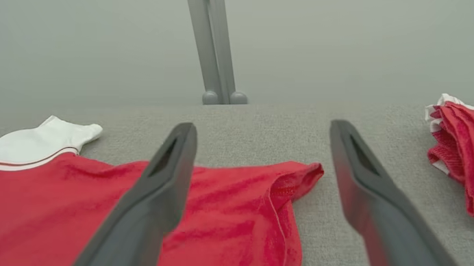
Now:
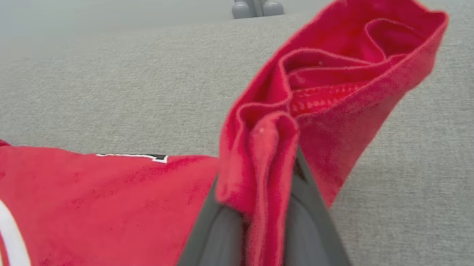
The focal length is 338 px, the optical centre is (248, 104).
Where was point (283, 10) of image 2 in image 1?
[247, 100]
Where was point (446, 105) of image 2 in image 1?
hidden
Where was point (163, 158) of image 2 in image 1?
hidden
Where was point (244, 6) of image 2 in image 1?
[213, 95]
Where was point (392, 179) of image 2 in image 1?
[331, 227]
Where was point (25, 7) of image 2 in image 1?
[3, 78]
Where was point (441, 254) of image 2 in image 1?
out of view
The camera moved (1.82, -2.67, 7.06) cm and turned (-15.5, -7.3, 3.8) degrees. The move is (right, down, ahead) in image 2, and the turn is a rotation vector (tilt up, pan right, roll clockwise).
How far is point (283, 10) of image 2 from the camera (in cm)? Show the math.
Same point in image 1: (247, 100)
Lens distortion: small
Without the rotation = (247, 100) rotated by (15.5, 7.3, -3.8) degrees = (288, 4)
Parallax in y = 4 - 10 = -6 px, too small to triangulate
Depth by eye ≈ 68.9 cm
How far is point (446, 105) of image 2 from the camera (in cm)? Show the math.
Same point in image 1: hidden, so can't triangulate
Depth by eye ≈ 23.5 cm
